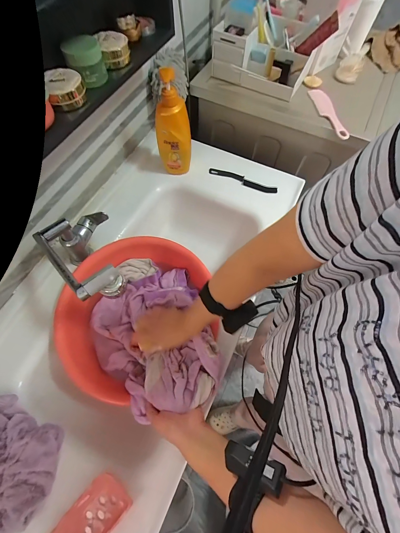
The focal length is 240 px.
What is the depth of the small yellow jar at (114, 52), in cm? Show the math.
Opposite edges: (108, 30), (122, 68)
Actual size parallel to the image plane ≈ 7.4 cm
Apparent size = √((122 − 108)² + (68 − 30)²) = 40 px
Distance = focal length × actual size ÷ apparent size = 240 × 7.4 ÷ 40 = 44.4 cm
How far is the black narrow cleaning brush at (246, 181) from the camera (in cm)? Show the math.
Opposite edges: (209, 169), (277, 192)
Actual size parallel to the image plane ≈ 21.2 cm
Apparent size = √((277 − 209)² + (192 − 169)²) = 72 px
Distance = focal length × actual size ÷ apparent size = 240 × 21.2 ÷ 72 = 70.7 cm
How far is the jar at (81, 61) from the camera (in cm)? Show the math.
Opposite edges: (75, 36), (96, 88)
Actual size parallel to the image plane ≈ 9.5 cm
Apparent size = √((96 − 75)² + (88 − 36)²) = 56 px
Distance = focal length × actual size ÷ apparent size = 240 × 9.5 ÷ 56 = 40.7 cm
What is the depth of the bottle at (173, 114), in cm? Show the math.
Opposite edges: (165, 67), (177, 175)
Actual size parallel to the image plane ≈ 27.1 cm
Apparent size = √((177 − 165)² + (175 − 67)²) = 109 px
Distance = focal length × actual size ÷ apparent size = 240 × 27.1 ÷ 109 = 59.7 cm
